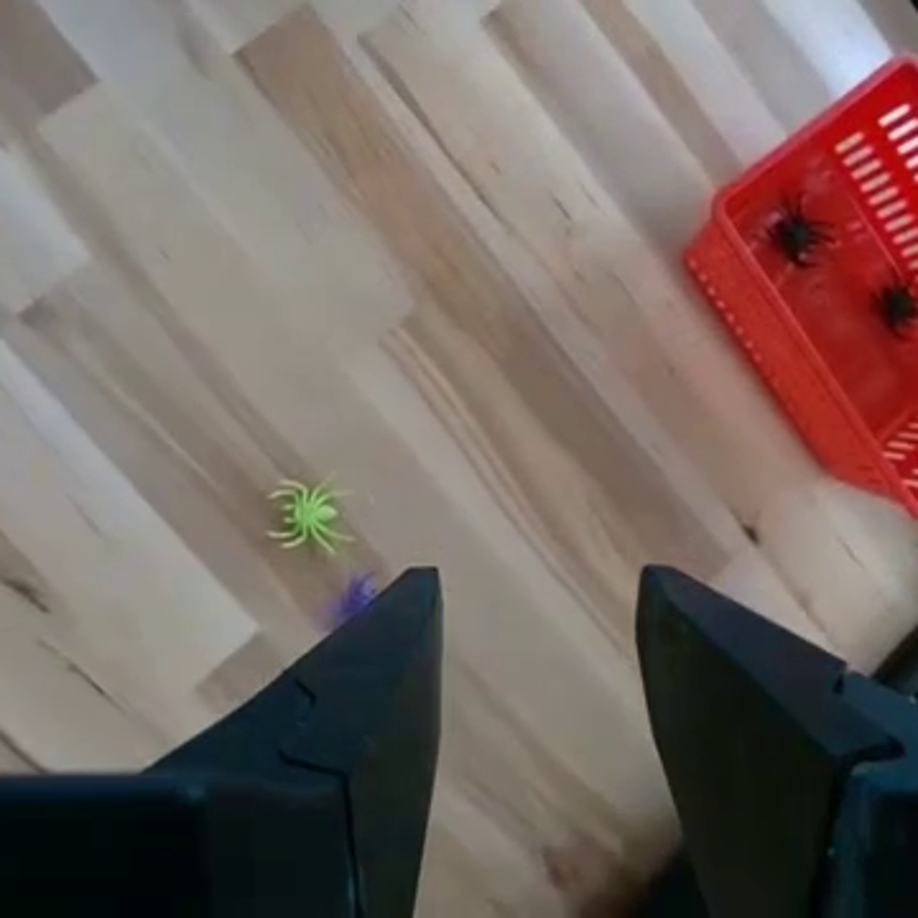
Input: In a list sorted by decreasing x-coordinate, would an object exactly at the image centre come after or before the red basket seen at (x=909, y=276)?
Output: after
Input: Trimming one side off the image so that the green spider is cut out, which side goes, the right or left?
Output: left
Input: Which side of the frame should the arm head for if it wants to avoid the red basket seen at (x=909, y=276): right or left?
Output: left
